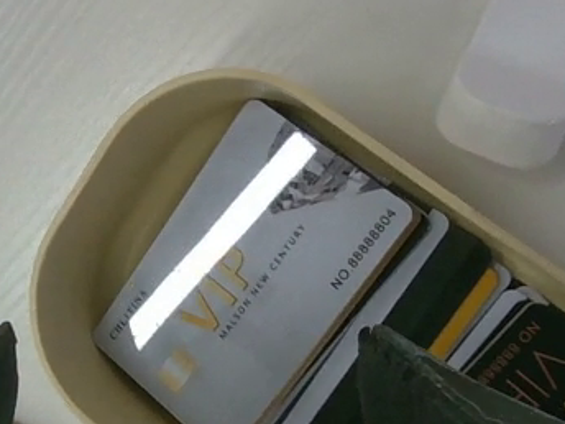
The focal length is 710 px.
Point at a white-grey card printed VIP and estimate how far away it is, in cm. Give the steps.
Location: (284, 230)
Edge pixels: (155, 396), (337, 155)
Apparent size = sqrt((337 - 155)^2 + (396 - 155)^2) = 302 px
Physical size: about 8.5 cm
Distance = focal length * physical size / apparent size = 710 * 8.5 / 302 = 20.0 cm
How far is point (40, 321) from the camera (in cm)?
19.0
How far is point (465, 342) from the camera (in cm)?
18.1
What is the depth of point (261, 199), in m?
0.191
